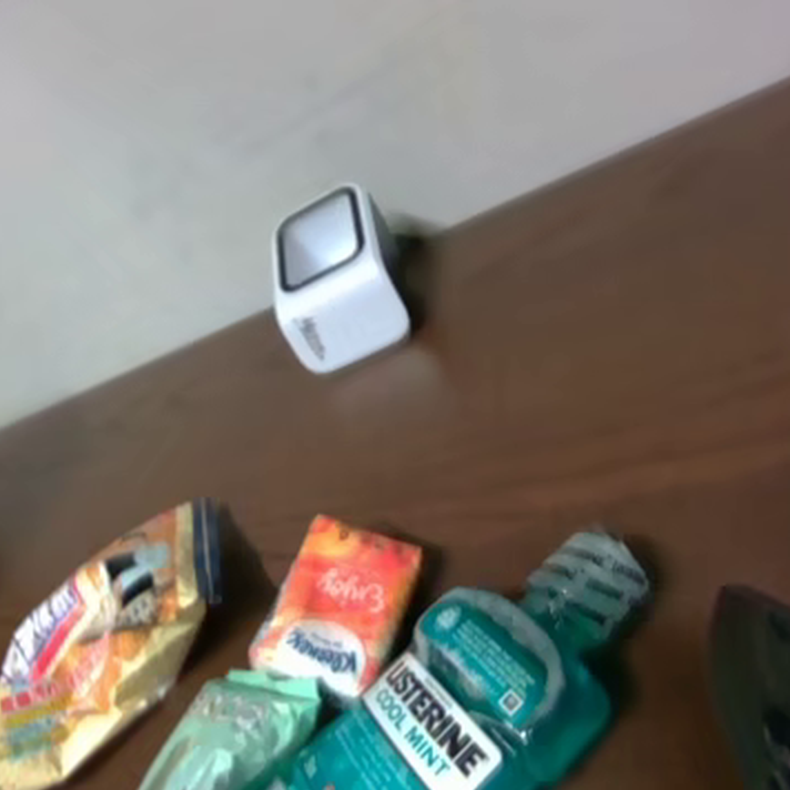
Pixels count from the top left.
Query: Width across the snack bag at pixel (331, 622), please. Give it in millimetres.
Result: 52 millimetres.
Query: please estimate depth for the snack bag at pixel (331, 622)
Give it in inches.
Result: 11.4 inches.
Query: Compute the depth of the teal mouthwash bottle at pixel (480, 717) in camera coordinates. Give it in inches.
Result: 8.8 inches.
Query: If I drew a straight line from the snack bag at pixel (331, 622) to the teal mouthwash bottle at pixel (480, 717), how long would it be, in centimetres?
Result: 8.2 centimetres.
